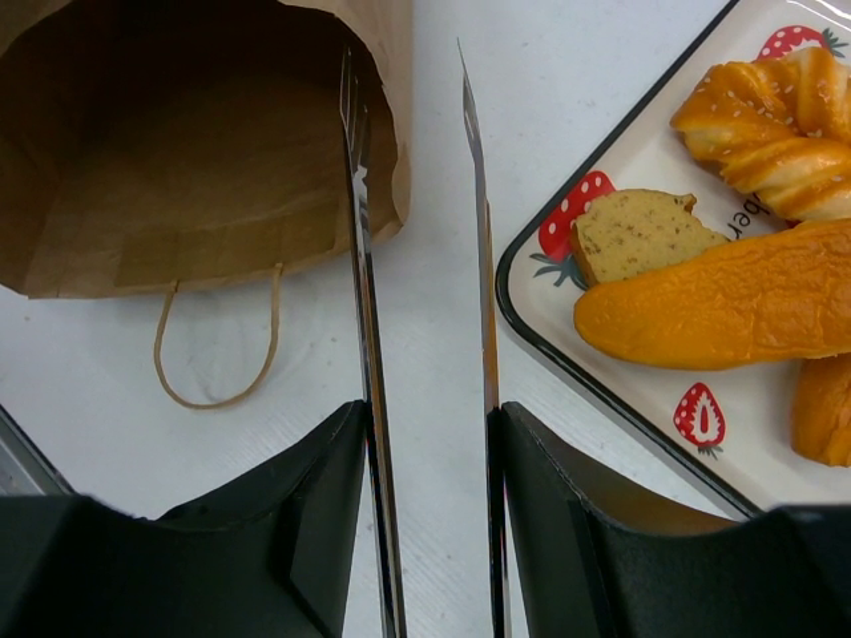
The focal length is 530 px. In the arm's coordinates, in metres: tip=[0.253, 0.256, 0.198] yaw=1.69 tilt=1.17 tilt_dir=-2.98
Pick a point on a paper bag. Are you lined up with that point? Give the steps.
Paper bag: pixel (173, 142)
Where the gripper would land if lowered straight down: (466, 439)
Gap right in the picture ~ -0.211 m
Gap up in the picture ~ 0.215 m
Picture right, in the arm's axes = (cos(yaw), sin(yaw)) = (cos(1.69), sin(1.69)) = (-0.119, 0.993)
Picture up, in the arm's axes = (-sin(yaw), cos(yaw)) = (-0.993, -0.119)
Move = gap right * picture right + gap up * picture up = -0.211 * (-0.119, 0.993) + 0.215 * (-0.993, -0.119) = (-0.188, -0.235) m
Goal = tip + move = (0.253, 0.256) + (-0.188, -0.235) = (0.065, 0.021) m
Length of the move = sqrt((-0.188)**2 + (-0.235)**2) = 0.301 m
Lined up (within 0.02 m)? 0.301 >= 0.02, so no
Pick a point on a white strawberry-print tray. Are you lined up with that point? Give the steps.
White strawberry-print tray: pixel (722, 422)
Where the gripper would land if lowered straight down: (466, 439)
Gap right in the picture ~ 0.155 m
Gap up in the picture ~ 0.009 m
Picture right, in the arm's axes = (cos(yaw), sin(yaw)) = (cos(1.69), sin(1.69)) = (-0.119, 0.993)
Picture up, in the arm's axes = (-sin(yaw), cos(yaw)) = (-0.993, -0.119)
Move = gap right * picture right + gap up * picture up = 0.155 * (-0.119, 0.993) + 0.009 * (-0.993, -0.119) = (-0.027, 0.153) m
Goal = tip + move = (0.253, 0.256) + (-0.027, 0.153) = (0.226, 0.409) m
Length of the move = sqrt((-0.027)**2 + 0.153**2) = 0.155 m
Lined up (within 0.02 m)? 0.155 >= 0.02, so no
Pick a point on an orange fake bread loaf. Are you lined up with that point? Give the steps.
Orange fake bread loaf: pixel (766, 298)
Where the gripper would land if lowered straight down: (466, 439)
Gap right in the picture ~ 0.151 m
Gap up in the picture ~ 0.058 m
Picture right, in the arm's axes = (cos(yaw), sin(yaw)) = (cos(1.69), sin(1.69)) = (-0.119, 0.993)
Picture up, in the arm's axes = (-sin(yaw), cos(yaw)) = (-0.993, -0.119)
Move = gap right * picture right + gap up * picture up = 0.151 * (-0.119, 0.993) + 0.058 * (-0.993, -0.119) = (-0.076, 0.143) m
Goal = tip + move = (0.253, 0.256) + (-0.076, 0.143) = (0.177, 0.399) m
Length of the move = sqrt((-0.076)**2 + 0.143**2) = 0.162 m
Lined up (within 0.02 m)? 0.162 >= 0.02, so no
